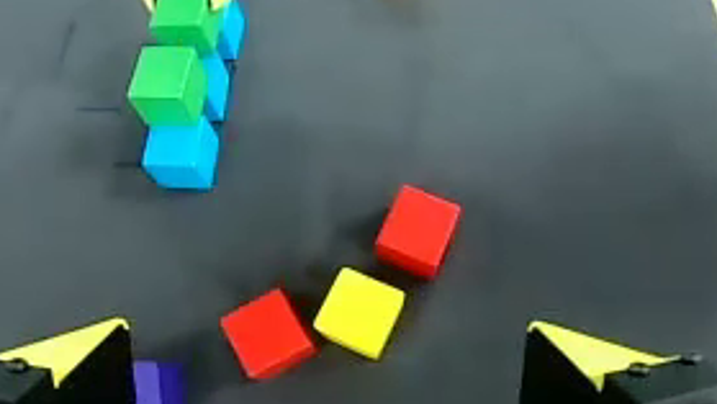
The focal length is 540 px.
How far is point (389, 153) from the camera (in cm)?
28.8
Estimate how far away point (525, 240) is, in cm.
25.7
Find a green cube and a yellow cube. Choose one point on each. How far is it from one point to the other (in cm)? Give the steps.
Green cube: pixel (173, 83), depth ≈ 25.0 cm
Yellow cube: pixel (361, 312), depth ≈ 22.1 cm
Offset in the image plane ≈ 13.3 cm
Depth offset = 25.0 − 22.1 = 2.9 cm
Straight-line distance = √(offset in the image plane² + depth offset²) = √(13.3² + 2.9²) = 13.6 cm
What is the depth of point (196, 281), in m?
0.265
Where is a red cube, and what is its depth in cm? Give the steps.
Pixel: (417, 230)
Edge pixels: (401, 269), (432, 196)
Span in the image = √((432 − 401)² + (269 − 196)²) = 79 px
Real span ≈ 3.6 cm
Distance = focal length × real span ÷ span in the image = 540 × 3.6 ÷ 79 = 24.6 cm
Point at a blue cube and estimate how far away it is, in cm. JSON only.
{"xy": [183, 153], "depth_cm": 26.5}
